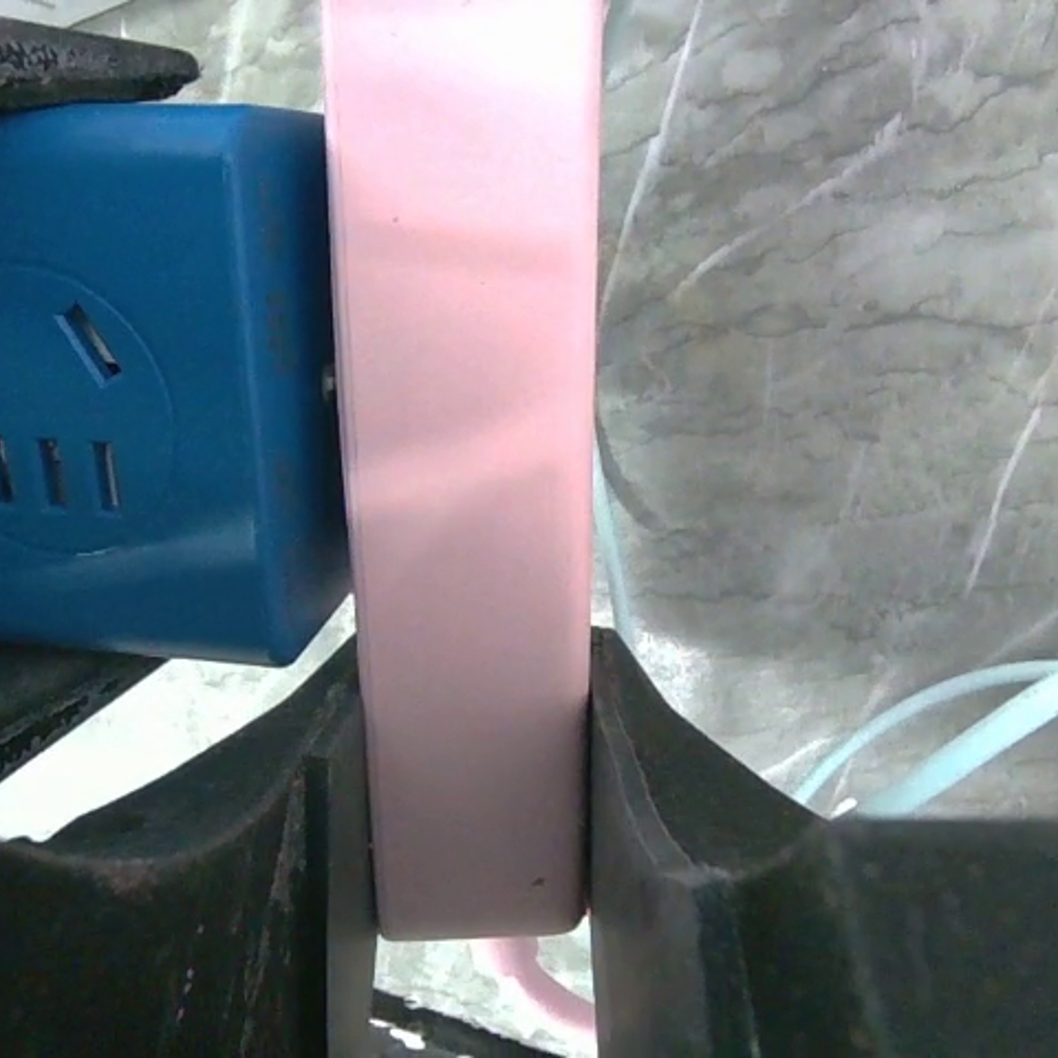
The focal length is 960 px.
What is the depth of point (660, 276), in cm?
17.3
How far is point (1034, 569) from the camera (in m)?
0.152
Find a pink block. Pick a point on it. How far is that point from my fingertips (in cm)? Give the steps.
Where the fingertips would meet: at (494, 645), depth ≈ 14.9 cm
Pink block: at (466, 441), depth ≈ 10.0 cm
Forward = object depth - fingertip depth = 10.0 - 14.9 = -4.9 cm
Right of the fingertips ≈ -0.1 cm
Down from the fingertips ≈ -2.7 cm
Total distance = √(forward² + right² + down²) = √((-4.9)² + (-0.1)² + (-2.7)²) = 5.6 cm
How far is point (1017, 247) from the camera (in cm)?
14.5
